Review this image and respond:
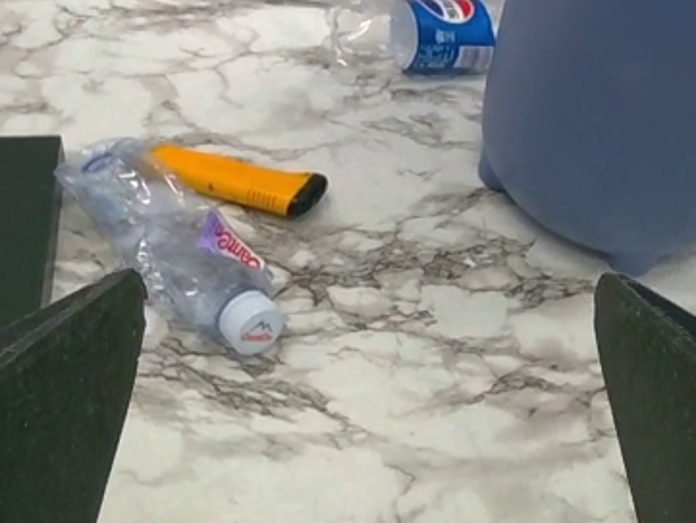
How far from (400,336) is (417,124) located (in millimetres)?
206

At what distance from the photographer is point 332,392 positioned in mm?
435

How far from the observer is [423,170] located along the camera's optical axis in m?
0.56

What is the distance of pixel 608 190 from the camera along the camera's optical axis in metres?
0.46

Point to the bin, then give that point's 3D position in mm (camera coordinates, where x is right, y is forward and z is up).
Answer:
[687, 51], at (173, 365, 107)

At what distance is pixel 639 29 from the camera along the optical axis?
1.217 feet

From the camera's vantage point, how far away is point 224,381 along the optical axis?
432 mm

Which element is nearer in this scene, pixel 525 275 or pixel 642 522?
pixel 642 522

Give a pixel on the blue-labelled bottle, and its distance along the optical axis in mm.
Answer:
(427, 37), 604 mm

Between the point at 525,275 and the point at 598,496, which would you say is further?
the point at 525,275

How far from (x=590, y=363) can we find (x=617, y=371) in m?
0.35

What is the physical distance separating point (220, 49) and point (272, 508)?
15.39 inches

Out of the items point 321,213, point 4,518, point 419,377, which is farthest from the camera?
point 321,213

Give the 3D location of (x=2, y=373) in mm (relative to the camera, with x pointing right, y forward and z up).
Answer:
(-44, 101, -14)

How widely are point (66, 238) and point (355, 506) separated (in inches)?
9.52

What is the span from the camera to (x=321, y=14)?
2.244 ft

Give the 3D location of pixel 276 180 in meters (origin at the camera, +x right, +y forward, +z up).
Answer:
(-0.047, 0.506, 0.054)

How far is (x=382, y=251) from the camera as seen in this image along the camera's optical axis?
0.51m

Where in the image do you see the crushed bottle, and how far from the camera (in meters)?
(176, 246), 0.458 meters

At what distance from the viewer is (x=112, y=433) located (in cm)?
14.0
